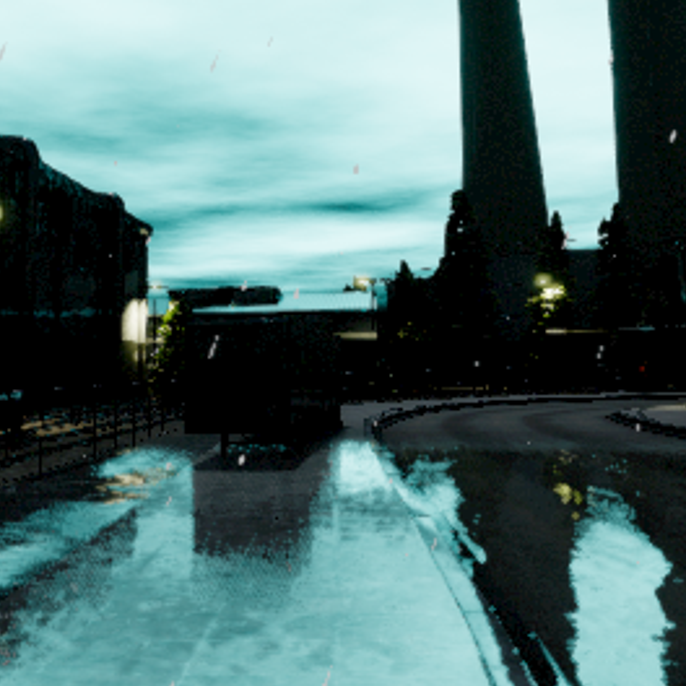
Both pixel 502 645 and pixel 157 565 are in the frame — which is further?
pixel 157 565

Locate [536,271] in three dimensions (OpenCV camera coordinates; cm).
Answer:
(1773, -714, 7946)

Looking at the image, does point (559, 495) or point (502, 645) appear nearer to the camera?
point (502, 645)

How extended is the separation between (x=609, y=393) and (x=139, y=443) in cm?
4537

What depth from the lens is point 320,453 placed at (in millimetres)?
25262

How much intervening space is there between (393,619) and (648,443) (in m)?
23.4

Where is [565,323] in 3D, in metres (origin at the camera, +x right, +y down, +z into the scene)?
(19.60, -2.29, 77.56)

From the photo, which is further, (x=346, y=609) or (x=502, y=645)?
(x=346, y=609)

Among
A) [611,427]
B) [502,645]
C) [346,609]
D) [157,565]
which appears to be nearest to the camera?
[502,645]

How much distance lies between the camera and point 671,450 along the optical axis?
90.8 ft

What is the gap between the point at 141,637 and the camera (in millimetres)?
8396

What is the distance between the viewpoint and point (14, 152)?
46.5 m

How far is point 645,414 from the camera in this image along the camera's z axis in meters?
41.2

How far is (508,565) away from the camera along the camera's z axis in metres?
12.6

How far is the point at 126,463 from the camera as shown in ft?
85.8

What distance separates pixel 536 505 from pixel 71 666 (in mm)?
11703

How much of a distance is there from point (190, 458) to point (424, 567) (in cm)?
1825

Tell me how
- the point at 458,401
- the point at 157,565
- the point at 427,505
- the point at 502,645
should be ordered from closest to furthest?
the point at 502,645, the point at 157,565, the point at 427,505, the point at 458,401

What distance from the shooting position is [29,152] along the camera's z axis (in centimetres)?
4742

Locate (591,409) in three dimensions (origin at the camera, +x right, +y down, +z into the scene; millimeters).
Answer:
(14145, 3417, 51162)

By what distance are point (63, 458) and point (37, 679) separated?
1837 centimetres

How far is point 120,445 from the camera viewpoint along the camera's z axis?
95.8 feet

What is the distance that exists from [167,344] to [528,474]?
55.6 metres
